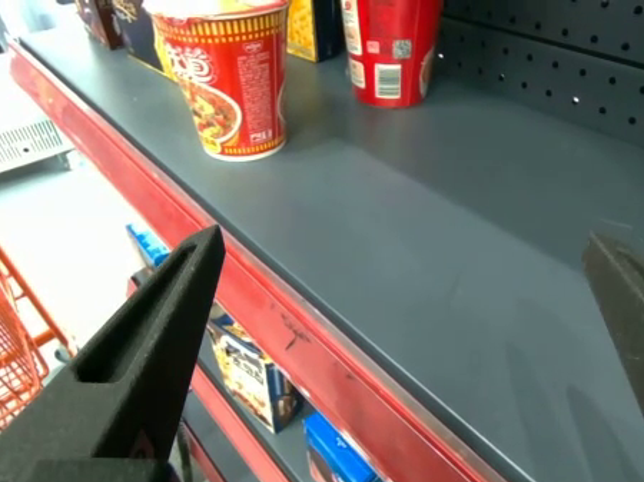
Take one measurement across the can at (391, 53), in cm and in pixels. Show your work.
Physical size ≈ 7.9 cm
Opposite edges: (348, 53), (434, 53)
Apparent size = 434 - 348 = 86 px
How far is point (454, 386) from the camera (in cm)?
22.0
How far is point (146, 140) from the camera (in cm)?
38.7
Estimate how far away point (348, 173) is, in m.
0.35
